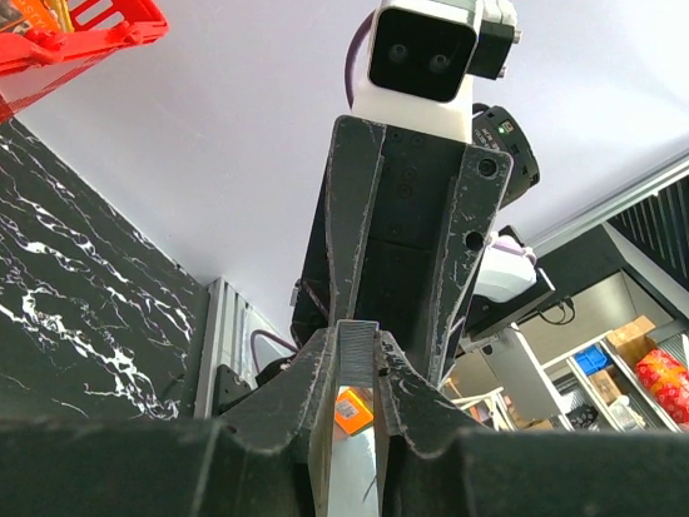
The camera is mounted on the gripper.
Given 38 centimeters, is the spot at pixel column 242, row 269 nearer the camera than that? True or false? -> False
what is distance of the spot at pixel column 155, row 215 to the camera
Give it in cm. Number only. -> 79.0
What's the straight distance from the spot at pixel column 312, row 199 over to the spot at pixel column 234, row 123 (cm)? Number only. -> 17.6
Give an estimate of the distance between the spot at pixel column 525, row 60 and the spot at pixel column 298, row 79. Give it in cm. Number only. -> 34.0
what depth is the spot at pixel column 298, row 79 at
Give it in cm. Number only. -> 72.1
